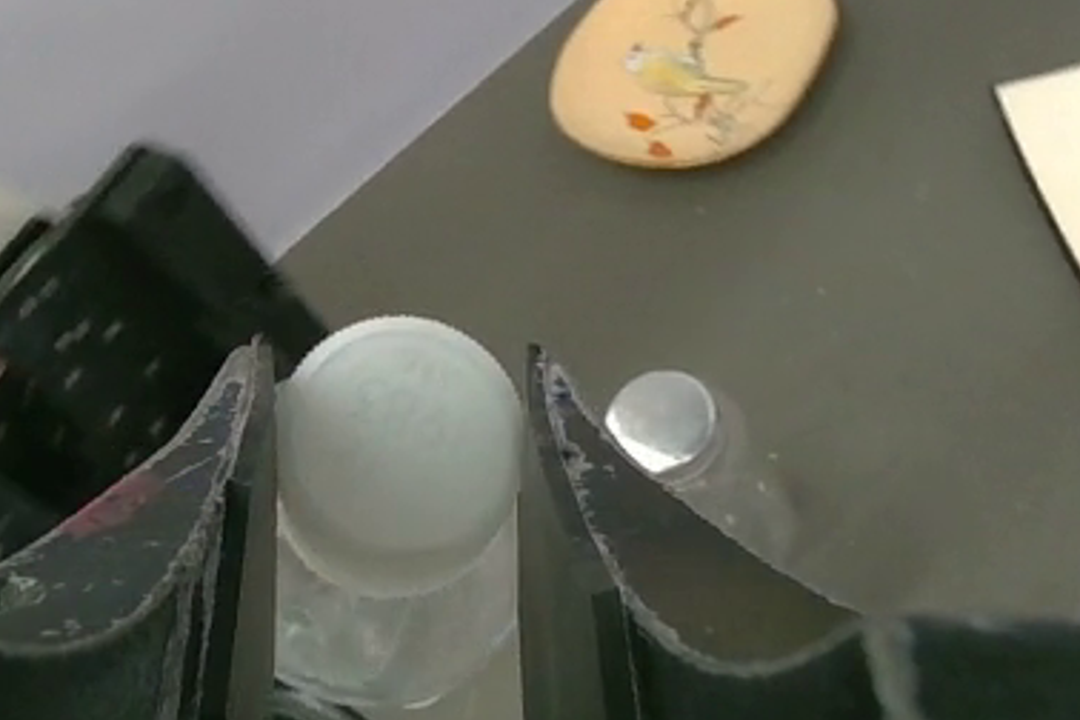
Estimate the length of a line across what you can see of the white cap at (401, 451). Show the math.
Real span ≈ 3.3 cm
Edges: (401, 318), (401, 595)
Apparent span = 595 − 318 = 277 px
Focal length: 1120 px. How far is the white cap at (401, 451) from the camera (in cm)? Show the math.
Depth = focal length × real span ÷ apparent span = 1120 × 3.3 ÷ 277 = 13.3 cm
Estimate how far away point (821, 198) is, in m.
0.694
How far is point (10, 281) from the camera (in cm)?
24.5
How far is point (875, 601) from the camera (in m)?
0.545
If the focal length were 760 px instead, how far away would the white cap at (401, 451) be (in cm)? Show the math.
Depth = focal length × real span ÷ apparent span = 760 × 3.3 ÷ 277 = 9.1 cm
